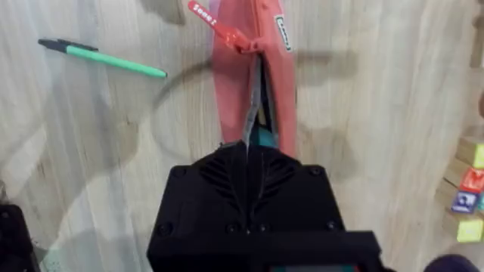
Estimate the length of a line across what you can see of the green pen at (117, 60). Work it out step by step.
True span ≈ 14.7 cm
Edges: (39, 39), (165, 73)
Apparent span = √((165 - 39)² + (73 - 39)²) = 131 px
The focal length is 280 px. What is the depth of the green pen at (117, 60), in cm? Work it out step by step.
Distance = focal length · true span / apparent span = 280 · 14.7 / 131 = 31.4 cm
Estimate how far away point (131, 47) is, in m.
0.322
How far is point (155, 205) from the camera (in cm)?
38.4
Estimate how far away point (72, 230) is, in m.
0.399
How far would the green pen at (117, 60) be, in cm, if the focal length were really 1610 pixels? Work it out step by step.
Distance = focal length · true span / apparent span = 1610 · 14.7 / 131 = 180.7 cm
